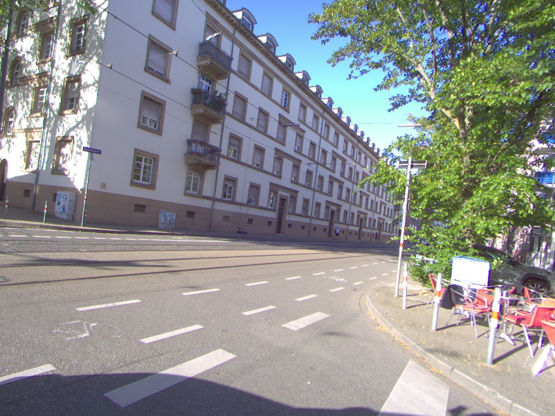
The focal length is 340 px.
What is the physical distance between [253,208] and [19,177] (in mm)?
16851

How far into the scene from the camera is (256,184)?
98.7 ft

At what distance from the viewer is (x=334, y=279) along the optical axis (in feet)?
36.1

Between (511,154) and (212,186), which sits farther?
(212,186)

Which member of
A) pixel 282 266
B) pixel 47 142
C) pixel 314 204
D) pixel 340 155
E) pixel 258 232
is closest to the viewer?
pixel 282 266

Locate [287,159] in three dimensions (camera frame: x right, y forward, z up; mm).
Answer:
(935, 34629, 4685)

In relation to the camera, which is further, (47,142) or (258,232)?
(258,232)

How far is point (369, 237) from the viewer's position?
64.9m

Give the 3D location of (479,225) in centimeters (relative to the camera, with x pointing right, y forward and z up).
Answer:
(446, 780, -38)

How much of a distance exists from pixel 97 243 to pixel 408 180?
10032 mm

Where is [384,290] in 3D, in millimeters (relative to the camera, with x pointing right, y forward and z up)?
(2941, 9576, -2196)

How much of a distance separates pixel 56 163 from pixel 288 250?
536 inches

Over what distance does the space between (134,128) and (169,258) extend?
1153 centimetres

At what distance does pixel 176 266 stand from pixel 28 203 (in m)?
15.9

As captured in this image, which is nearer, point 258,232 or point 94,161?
point 94,161

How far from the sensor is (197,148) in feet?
77.6

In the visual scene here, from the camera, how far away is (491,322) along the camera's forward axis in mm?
7014

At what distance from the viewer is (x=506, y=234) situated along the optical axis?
25.4 feet

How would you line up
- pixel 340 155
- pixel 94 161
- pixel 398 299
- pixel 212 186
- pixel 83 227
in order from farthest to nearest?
pixel 340 155, pixel 212 186, pixel 94 161, pixel 83 227, pixel 398 299

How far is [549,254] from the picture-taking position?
24.5 m

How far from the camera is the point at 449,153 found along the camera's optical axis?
8.69m

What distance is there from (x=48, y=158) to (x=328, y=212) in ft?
111

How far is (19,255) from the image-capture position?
24.6 ft
